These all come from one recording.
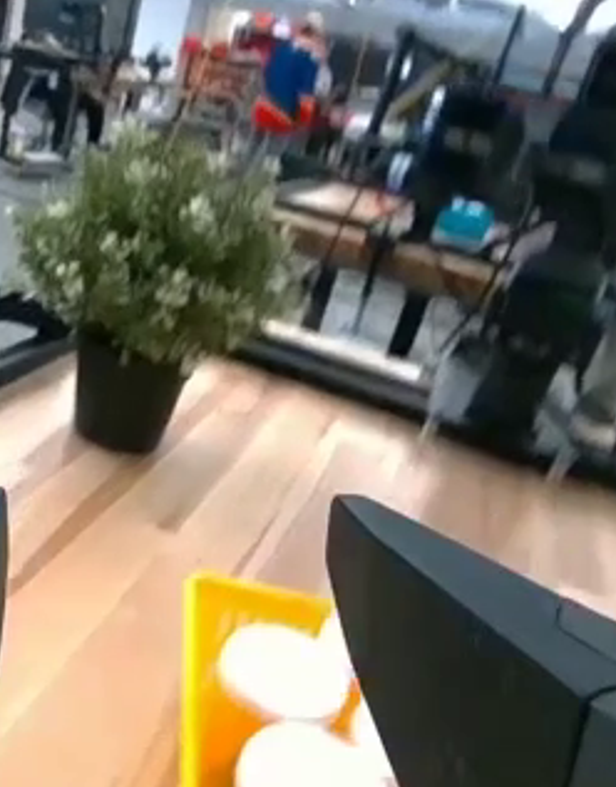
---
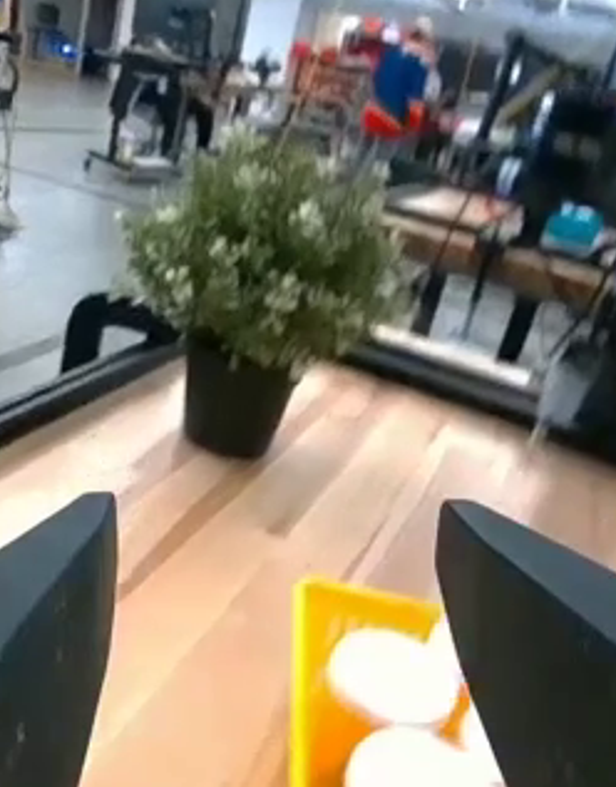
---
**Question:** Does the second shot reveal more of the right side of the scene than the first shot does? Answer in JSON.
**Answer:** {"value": "no"}

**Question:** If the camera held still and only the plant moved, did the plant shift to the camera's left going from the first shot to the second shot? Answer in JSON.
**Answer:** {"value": "no"}

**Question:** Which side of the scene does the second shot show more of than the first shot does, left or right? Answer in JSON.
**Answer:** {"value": "left"}

